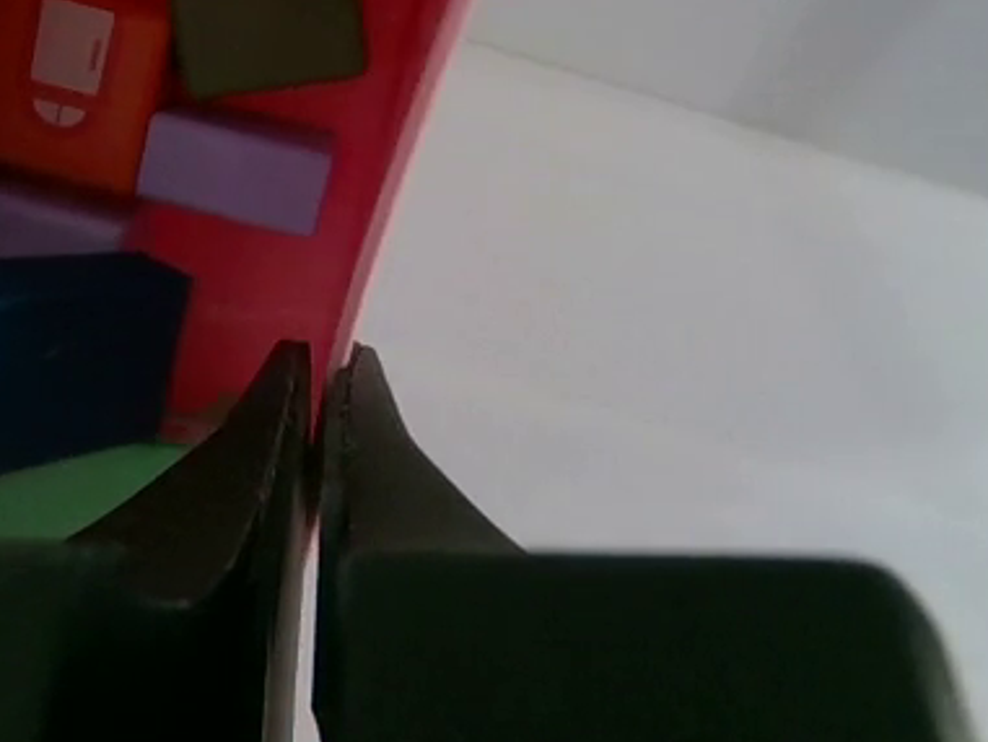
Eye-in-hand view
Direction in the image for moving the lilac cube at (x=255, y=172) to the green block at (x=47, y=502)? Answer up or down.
down
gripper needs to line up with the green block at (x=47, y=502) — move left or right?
left
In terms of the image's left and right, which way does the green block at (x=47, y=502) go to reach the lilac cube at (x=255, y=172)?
right
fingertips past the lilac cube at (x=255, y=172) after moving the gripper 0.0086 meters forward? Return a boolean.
false
